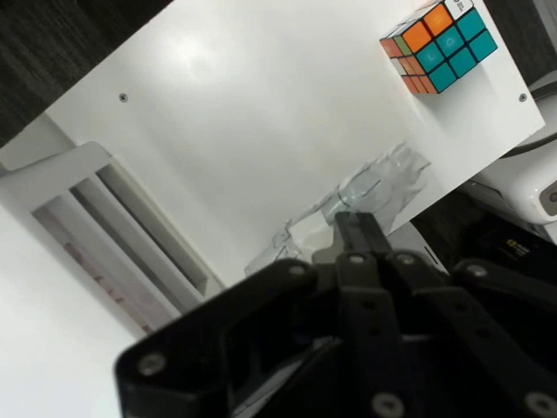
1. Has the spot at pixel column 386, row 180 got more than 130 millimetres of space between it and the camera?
Yep.
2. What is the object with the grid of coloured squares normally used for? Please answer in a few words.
Solving as a puzzle
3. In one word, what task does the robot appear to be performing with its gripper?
Grasping
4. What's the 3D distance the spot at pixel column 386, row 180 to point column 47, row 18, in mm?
1186 millimetres.
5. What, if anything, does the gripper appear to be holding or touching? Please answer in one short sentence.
The gripper appears to be holding or touching a crinkled, clear or silvery plastic-like wrapper.
